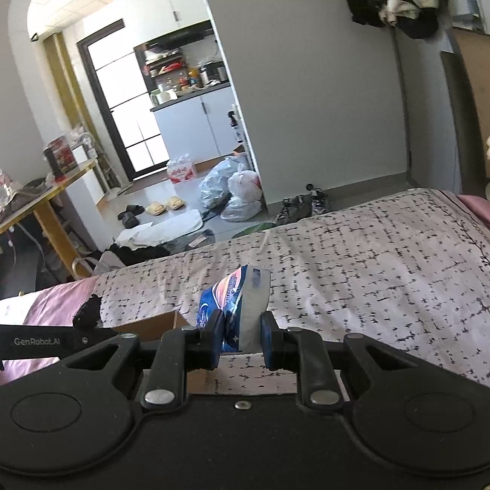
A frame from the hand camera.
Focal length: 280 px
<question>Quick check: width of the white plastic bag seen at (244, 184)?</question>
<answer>Around 181 mm, I'd say.</answer>
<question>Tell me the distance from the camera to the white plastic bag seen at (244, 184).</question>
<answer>Roughly 1582 mm from the viewpoint.</answer>
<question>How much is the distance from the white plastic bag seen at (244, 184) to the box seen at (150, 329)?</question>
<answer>I'd say 1316 mm.</answer>
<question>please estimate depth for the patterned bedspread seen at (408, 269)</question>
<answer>About 413 mm from the camera.</answer>
